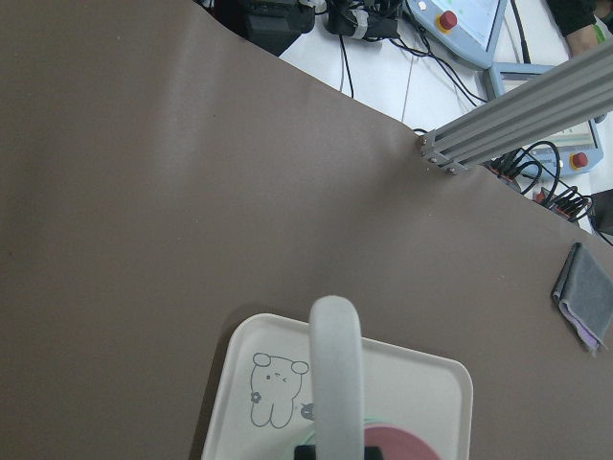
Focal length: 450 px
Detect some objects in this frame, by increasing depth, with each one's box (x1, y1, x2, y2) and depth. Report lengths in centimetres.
white tray: [202, 314, 472, 460], 41.1 cm
gray cloth: [552, 242, 613, 353], 67.1 cm
black power adapter: [326, 0, 401, 40], 67.7 cm

